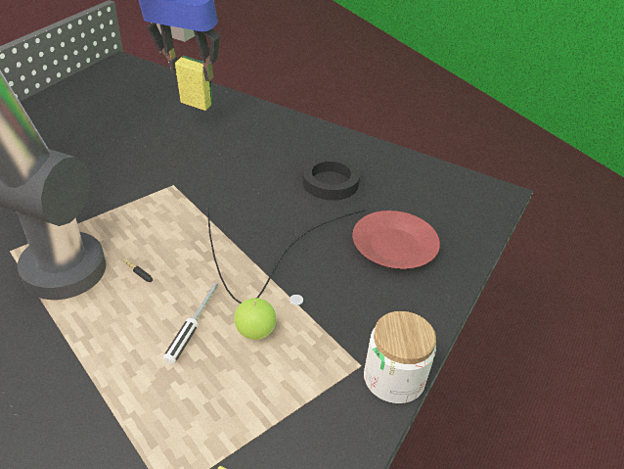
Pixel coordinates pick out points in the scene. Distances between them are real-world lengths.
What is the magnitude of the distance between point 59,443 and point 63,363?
0.407 ft

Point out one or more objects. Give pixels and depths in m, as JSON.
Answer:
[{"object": "jar", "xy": [399, 356], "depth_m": 0.732}, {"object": "plate", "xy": [396, 239], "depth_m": 1.042}]

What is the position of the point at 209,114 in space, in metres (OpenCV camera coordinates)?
(-0.230, -0.270, 1.335)

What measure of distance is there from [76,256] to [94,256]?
0.102 feet

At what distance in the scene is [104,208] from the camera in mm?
1070

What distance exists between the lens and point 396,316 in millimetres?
779

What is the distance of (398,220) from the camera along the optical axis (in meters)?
1.068

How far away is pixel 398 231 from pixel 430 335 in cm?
32.7

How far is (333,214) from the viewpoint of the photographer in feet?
3.574

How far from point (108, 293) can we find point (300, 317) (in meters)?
0.304

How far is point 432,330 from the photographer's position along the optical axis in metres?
0.765

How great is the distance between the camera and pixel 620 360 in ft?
6.477

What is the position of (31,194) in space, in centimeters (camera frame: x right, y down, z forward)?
(-36.9, -5.3, 76.8)

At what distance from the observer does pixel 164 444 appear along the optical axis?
72.9cm

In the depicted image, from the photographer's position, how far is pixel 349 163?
117.5cm
